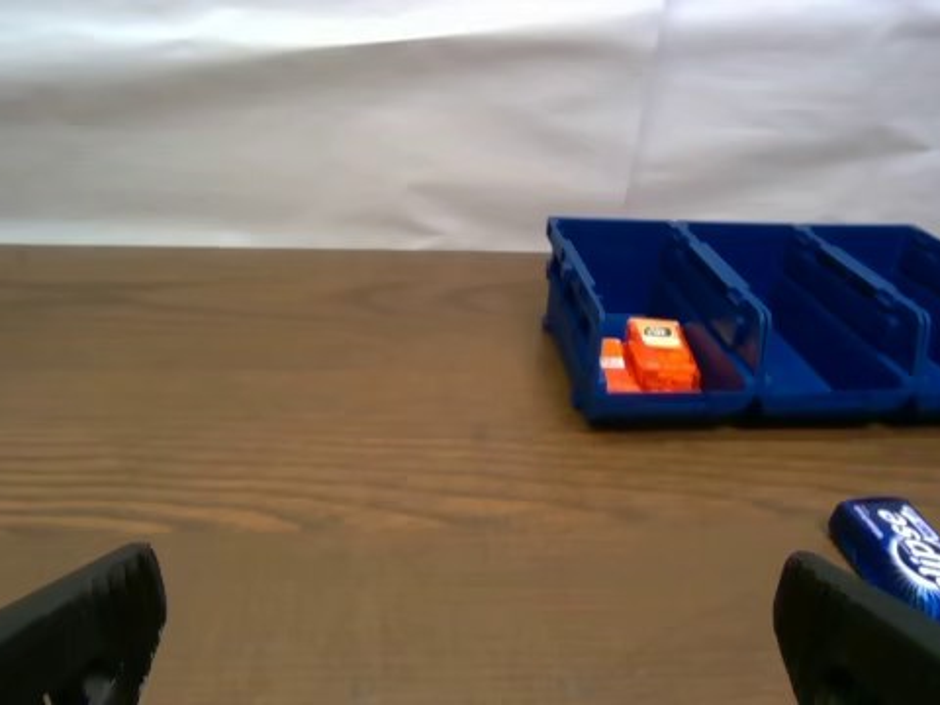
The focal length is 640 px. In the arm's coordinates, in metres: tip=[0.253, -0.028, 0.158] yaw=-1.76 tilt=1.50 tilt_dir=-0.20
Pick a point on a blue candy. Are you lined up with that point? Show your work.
Blue candy: at (925, 570)
Going straight down, the gripper lands: below the image
Error right in the image ≈ 0.206 m
Error up in the image ≈ 0.136 m
Image right, in the arm's axes = (cos(yaw), sin(yaw)) = (cos(-1.76), sin(-1.76)) = (-0.188, -0.982)
Image up, in the arm's axes = (-sin(yaw), cos(yaw)) = (0.982, -0.188)
Move = error right · image right + error up · image up = 0.206 · (-0.188, -0.982) + 0.136 · (0.982, -0.188) = (0.095, -0.228) m
Goal = tip + move = (0.253, -0.028) + (0.095, -0.228) = (0.348, -0.256) m
Distance to move = √(0.095² + (-0.228)²) = 0.247 m
Lined up (within 0.02 m)? 0.247 ≥ 0.02, so no
